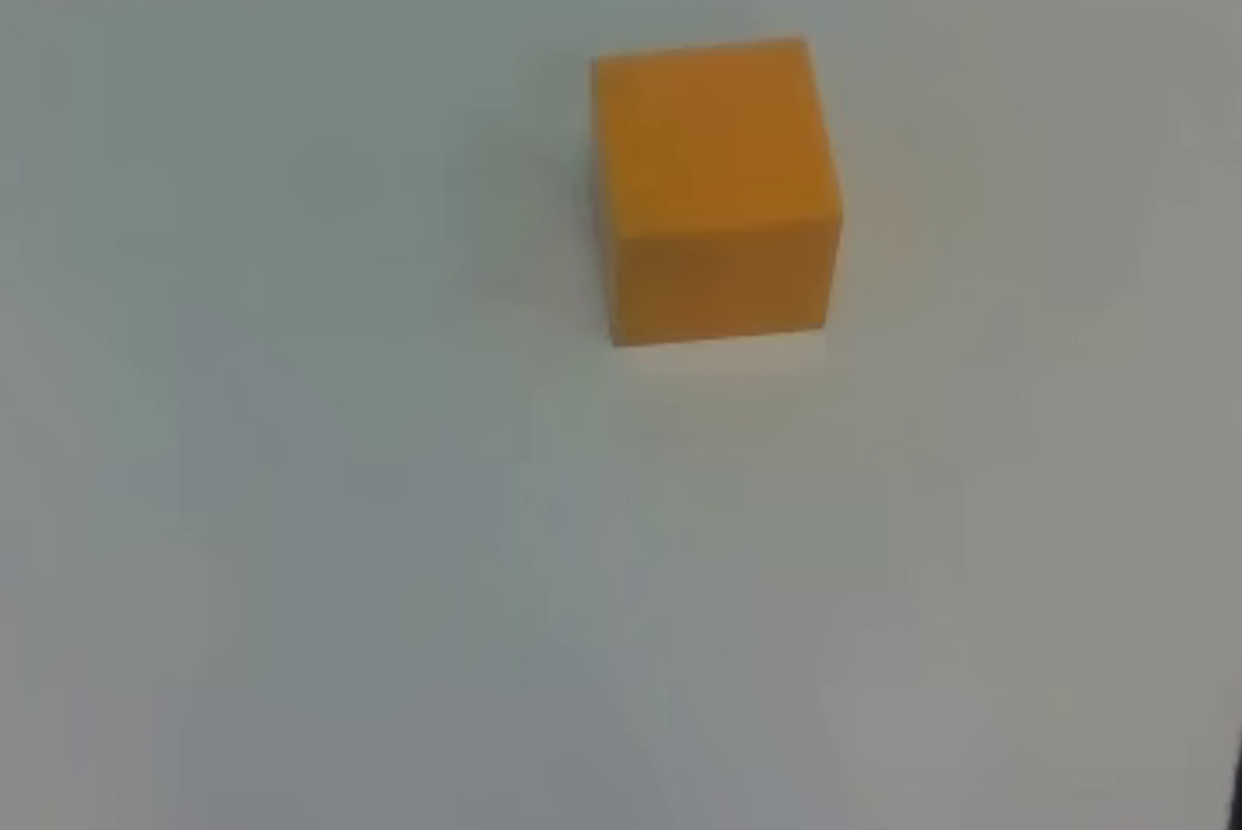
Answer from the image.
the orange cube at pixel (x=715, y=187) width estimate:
4.0 centimeters
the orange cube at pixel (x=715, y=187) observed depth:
36.2 centimeters
